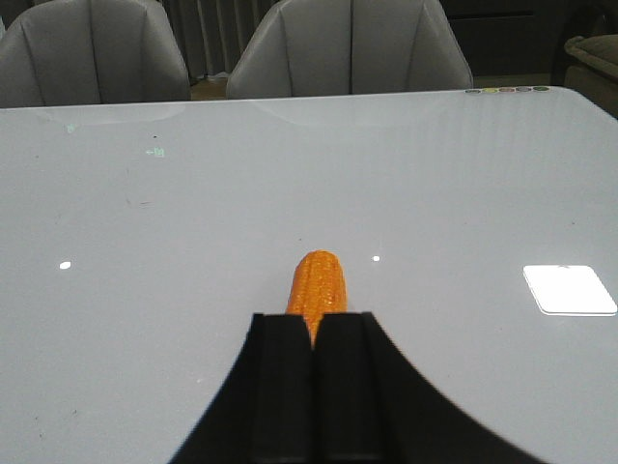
(1) Which is closest to the camera between the point at (406, 100) and the point at (215, 366)?
Solution: the point at (215, 366)
(2) How far is the point at (235, 368) from where the picture was taken?
Solution: 3.6in
(3) In this picture, how far from the camera is the point at (147, 50)?
Solution: 41.9in
(4) So how far away from us is the point at (244, 162) in this picture?
Solution: 24.3in
